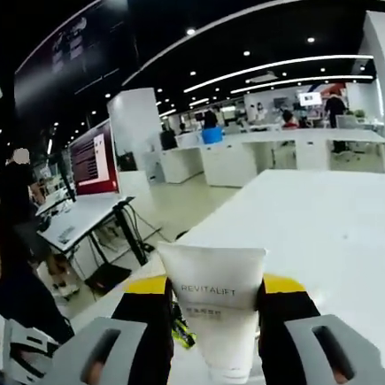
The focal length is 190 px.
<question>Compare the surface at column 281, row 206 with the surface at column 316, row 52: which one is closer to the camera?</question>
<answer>The surface at column 281, row 206</answer>
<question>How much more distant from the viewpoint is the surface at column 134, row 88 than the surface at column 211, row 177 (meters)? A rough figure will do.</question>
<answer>1.2 m</answer>
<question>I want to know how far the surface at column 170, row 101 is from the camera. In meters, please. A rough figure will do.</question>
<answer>5.3 m</answer>
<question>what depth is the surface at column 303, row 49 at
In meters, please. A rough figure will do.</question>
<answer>2.9 m</answer>
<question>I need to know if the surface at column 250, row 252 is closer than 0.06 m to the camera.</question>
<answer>No</answer>
